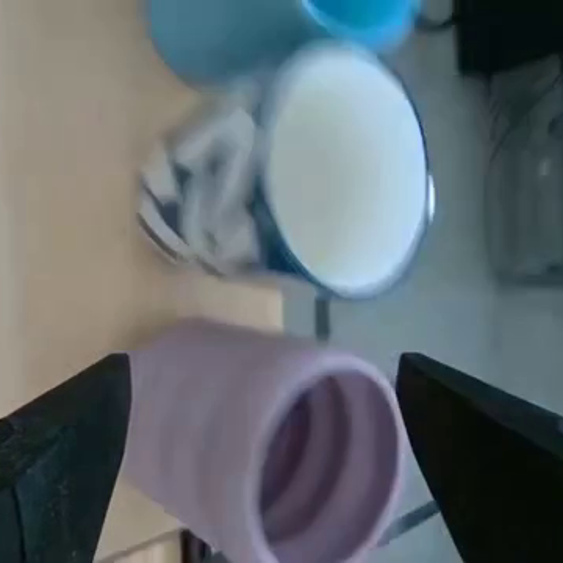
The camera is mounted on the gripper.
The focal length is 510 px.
Q1. How far forward until the jaws are level with the lilac mug at [258, 438]? Use centimeters.
A1. 3.5

Q2. To aim straight at the lilac mug at [258, 438], how far up or down in the gripper's frame should the gripper travel? Use centimeters.
A2. 4.5 down

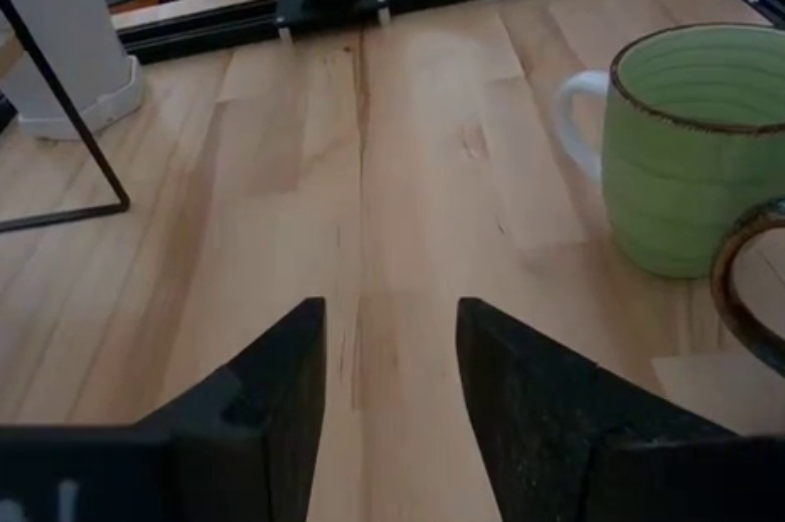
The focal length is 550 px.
Q3. How far forward until the jaws are level with the green mug at [720, 137]? Use centimeters.
A3. 11.2

Q4. To aim straight at the green mug at [720, 137], how far up or down in the gripper's frame should the gripper travel? Use centimeters.
A4. 1.9 up

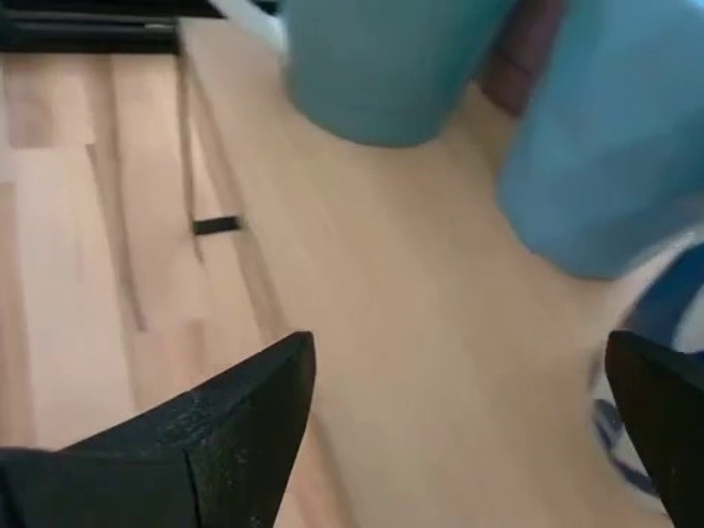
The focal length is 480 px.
Q5. How far forward until the jaws are level with the blue mug at [660, 132]? Use centimeters.
A5. 4.0

Q6. To aim straight at the blue mug at [660, 132], how far up or down in the gripper's frame should the gripper travel? Use centimeters.
A6. 4.4 up

